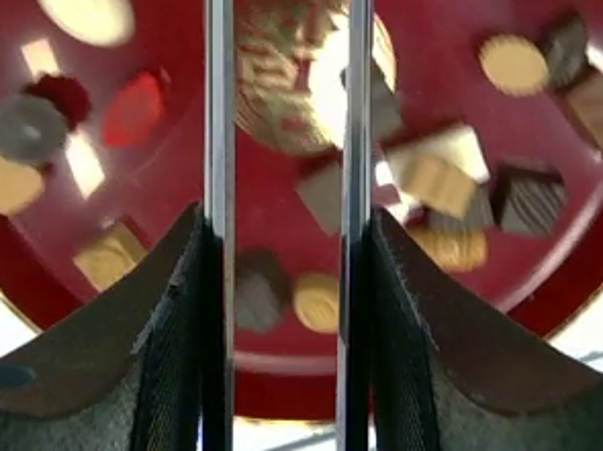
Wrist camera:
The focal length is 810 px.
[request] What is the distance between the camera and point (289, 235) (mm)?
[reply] 341 mm
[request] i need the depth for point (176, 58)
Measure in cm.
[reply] 31.0 cm
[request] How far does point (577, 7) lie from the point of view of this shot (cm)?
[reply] 30.3 cm
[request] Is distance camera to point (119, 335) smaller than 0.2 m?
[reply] yes
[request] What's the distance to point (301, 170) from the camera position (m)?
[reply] 0.329 m
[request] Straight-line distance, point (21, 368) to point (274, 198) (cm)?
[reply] 26.0 cm
